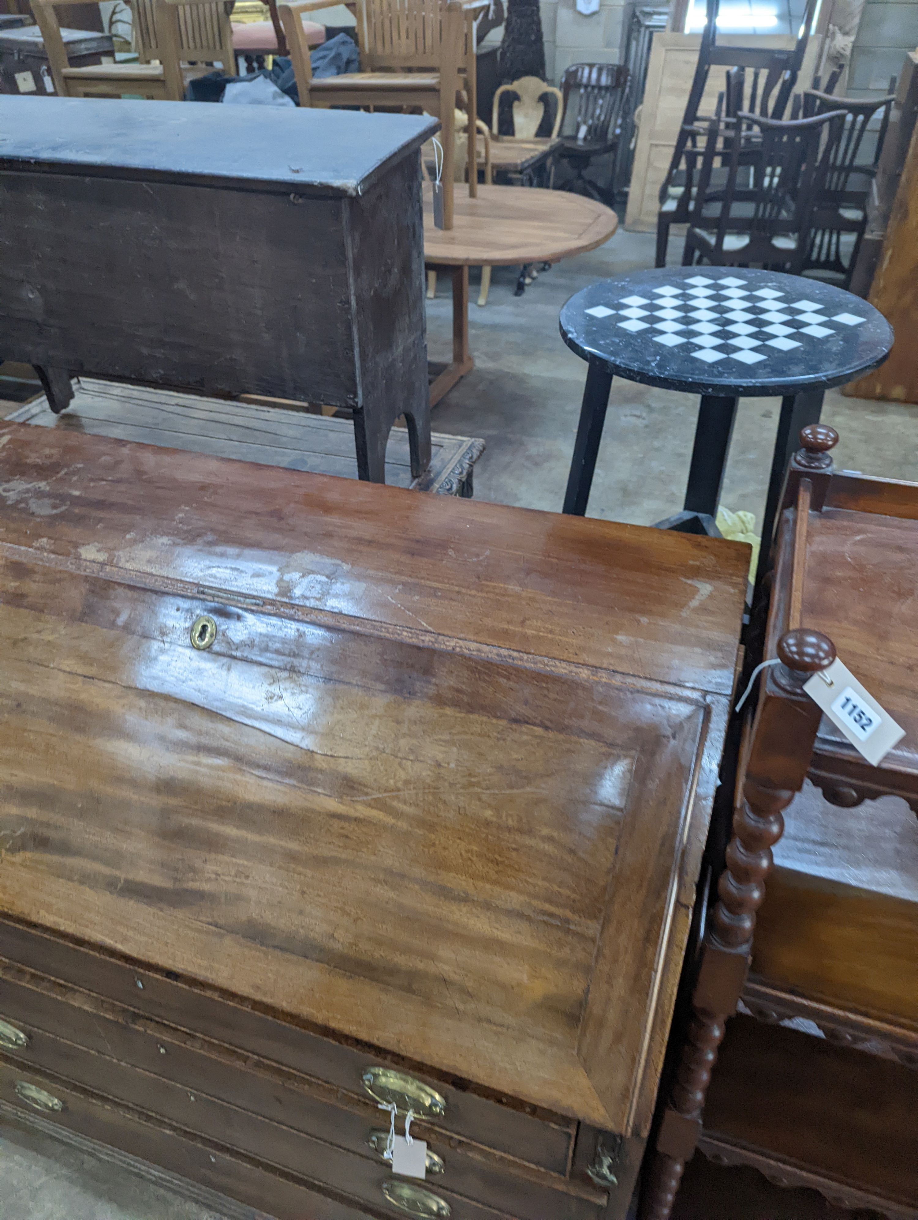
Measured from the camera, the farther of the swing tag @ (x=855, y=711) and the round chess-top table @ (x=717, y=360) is the round chess-top table.
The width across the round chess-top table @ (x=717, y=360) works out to 0.450 metres.
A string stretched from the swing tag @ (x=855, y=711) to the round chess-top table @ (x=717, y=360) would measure 0.803 metres.
